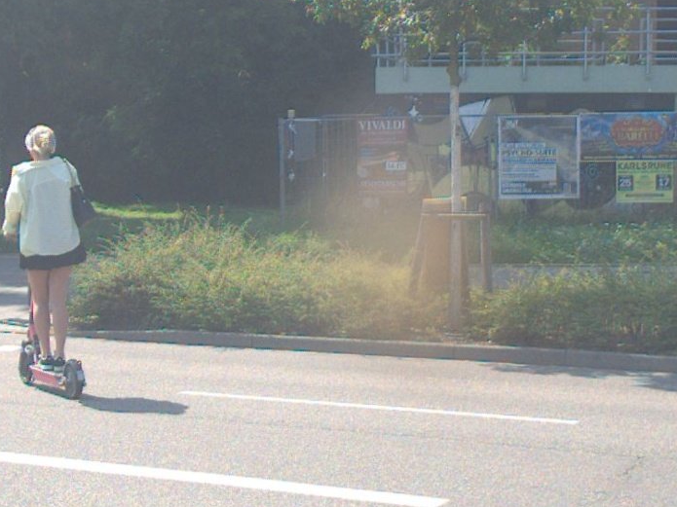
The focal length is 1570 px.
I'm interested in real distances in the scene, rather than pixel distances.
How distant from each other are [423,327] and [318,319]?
1.01 metres

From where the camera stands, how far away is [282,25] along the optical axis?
92.3 feet

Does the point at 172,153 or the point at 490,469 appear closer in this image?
the point at 490,469

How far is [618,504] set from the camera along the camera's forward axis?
800 centimetres

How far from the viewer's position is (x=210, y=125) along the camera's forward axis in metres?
33.1

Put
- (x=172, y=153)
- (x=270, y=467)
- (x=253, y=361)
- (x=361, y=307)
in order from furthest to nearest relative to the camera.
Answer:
(x=172, y=153)
(x=361, y=307)
(x=253, y=361)
(x=270, y=467)

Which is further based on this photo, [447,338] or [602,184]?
[602,184]

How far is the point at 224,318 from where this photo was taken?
50.3 feet

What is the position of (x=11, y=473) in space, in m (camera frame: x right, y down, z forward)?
(-1.75, 1.13, 8.38)

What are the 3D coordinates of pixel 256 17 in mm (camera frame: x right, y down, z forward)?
(-1421, -3936, 27339)

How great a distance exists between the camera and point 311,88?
3272 cm

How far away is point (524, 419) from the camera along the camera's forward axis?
34.6ft

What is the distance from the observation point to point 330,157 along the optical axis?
3404cm

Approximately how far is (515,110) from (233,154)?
30.4 feet

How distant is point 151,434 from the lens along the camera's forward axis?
31.9ft

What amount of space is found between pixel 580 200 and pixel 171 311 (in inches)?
415

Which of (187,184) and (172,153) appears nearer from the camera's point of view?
(172,153)

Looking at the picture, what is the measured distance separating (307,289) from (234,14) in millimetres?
12569

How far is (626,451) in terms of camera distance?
31.3 feet

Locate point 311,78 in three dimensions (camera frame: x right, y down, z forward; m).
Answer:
(-0.57, -3.53, 33.16)

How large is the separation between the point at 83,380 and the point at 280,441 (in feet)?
7.44

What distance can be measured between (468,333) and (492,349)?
69cm

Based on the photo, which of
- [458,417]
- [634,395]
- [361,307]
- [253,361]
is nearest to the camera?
[458,417]
